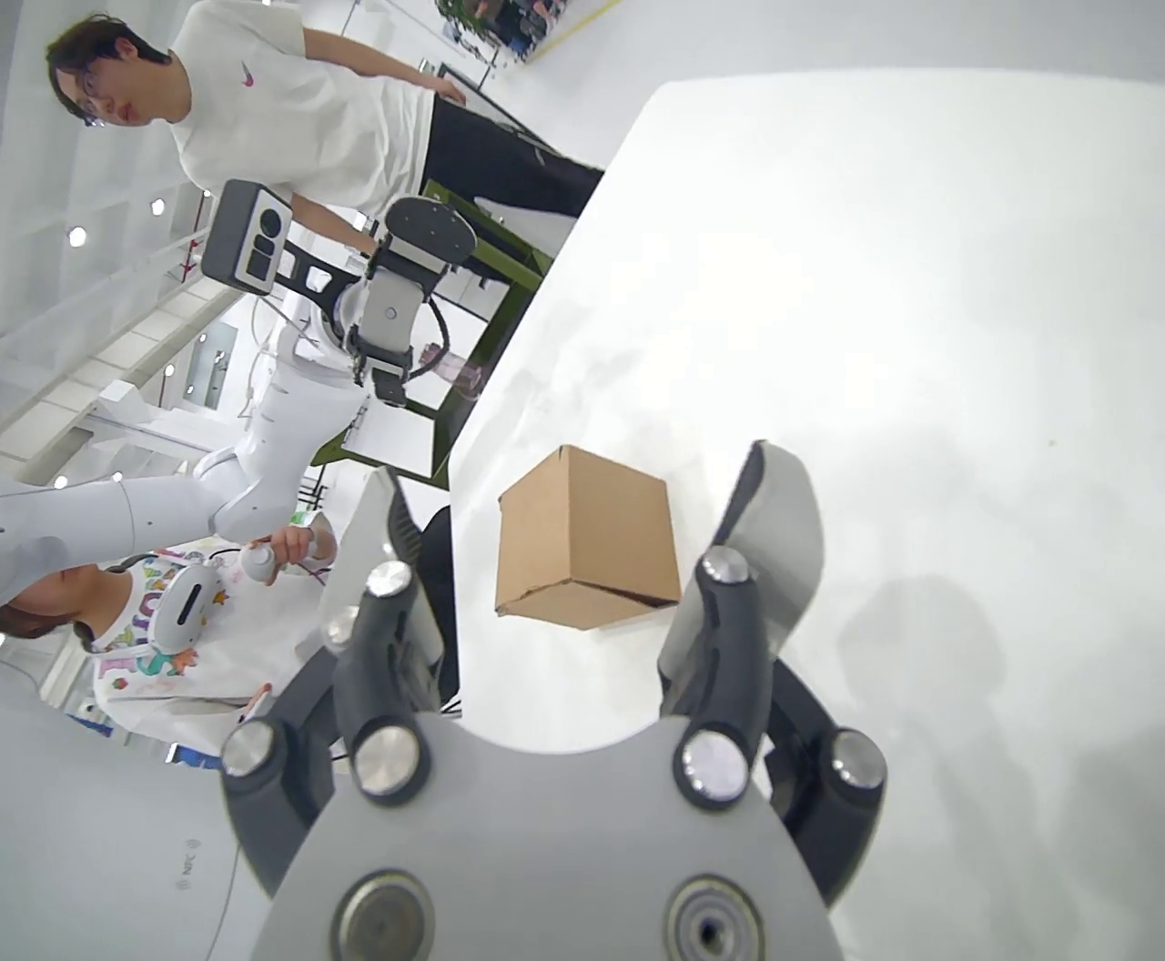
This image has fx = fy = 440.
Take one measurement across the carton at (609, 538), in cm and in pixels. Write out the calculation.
Physical size: about 11.1 cm
Edges: (500, 534), (673, 541)
Size in the image = sqrt((673 - 500)^2 + (541 - 534)^2) = 173 px
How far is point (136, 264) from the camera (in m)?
4.296
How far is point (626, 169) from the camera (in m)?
0.480
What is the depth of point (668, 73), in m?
1.580
